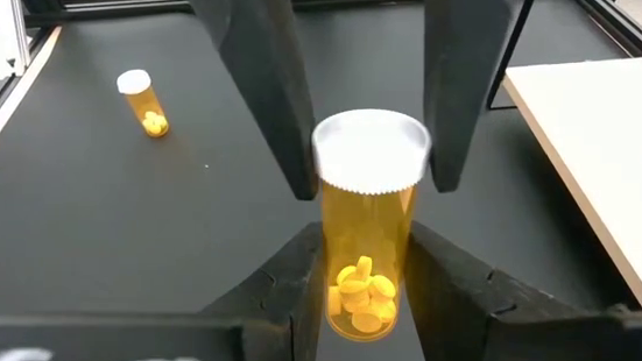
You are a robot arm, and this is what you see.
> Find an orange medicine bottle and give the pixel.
(368, 264)
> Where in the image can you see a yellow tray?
I don't see a yellow tray.
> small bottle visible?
Yep
